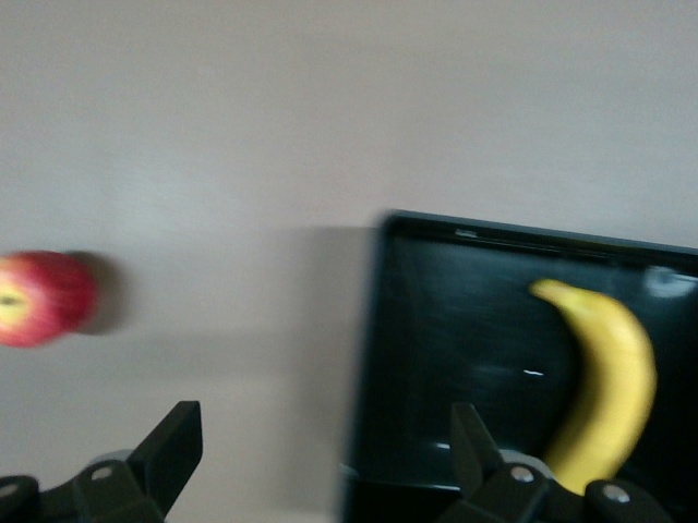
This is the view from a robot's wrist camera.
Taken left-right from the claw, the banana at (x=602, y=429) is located 20 cm right.
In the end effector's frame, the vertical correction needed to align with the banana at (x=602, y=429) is 8 cm down.
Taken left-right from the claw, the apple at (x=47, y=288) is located 20 cm left.
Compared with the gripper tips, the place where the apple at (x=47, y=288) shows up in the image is higher.
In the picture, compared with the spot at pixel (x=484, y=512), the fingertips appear higher.
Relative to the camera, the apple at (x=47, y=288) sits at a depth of 29 cm.
